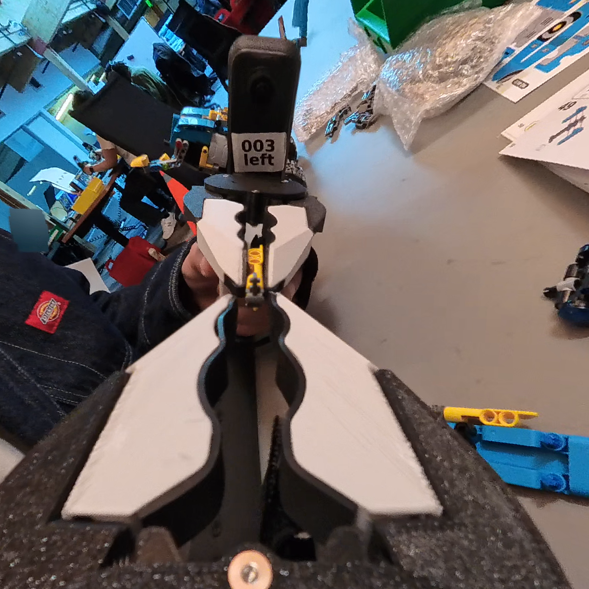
Looking at the surface at 165,365 and the surface at 177,524, what sits nearer the lens is the surface at 177,524.
The surface at 564,493 sits 159 millimeters from the camera.
Between the surface at 383,482 and the surface at 72,339, the one that lies farther from the camera is the surface at 72,339.
